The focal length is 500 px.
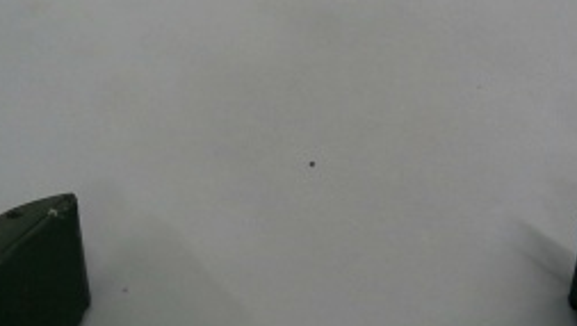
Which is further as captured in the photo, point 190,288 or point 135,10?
point 135,10

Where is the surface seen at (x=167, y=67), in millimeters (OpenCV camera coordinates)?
(-30, -23, 122)

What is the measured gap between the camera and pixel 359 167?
4.32 inches

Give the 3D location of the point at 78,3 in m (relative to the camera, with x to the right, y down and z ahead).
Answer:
(-0.056, -0.042, 0.132)

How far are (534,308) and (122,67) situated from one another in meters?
0.106

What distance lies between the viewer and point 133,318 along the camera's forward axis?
3.73 inches

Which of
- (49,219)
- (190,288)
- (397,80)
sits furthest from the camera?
(397,80)

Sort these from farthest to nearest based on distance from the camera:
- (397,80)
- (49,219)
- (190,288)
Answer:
(397,80) → (190,288) → (49,219)

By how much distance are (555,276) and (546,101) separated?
0.140 feet

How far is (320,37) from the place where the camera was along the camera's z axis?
0.126 metres

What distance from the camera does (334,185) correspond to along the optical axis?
10.8 centimetres

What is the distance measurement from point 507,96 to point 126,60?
0.303ft

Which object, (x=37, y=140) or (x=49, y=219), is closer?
(x=49, y=219)

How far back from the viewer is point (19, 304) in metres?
0.067

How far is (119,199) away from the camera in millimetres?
106

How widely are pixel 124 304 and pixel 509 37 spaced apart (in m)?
0.111

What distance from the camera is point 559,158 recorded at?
11.1 cm

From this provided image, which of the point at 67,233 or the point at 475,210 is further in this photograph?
the point at 475,210

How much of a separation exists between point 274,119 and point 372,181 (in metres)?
0.027

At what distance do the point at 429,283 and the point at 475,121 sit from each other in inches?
1.60

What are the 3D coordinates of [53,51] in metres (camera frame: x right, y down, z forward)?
(-0.059, -0.028, 0.124)

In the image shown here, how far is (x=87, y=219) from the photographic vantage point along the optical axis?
10.2 cm

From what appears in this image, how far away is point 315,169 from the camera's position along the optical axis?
109 mm
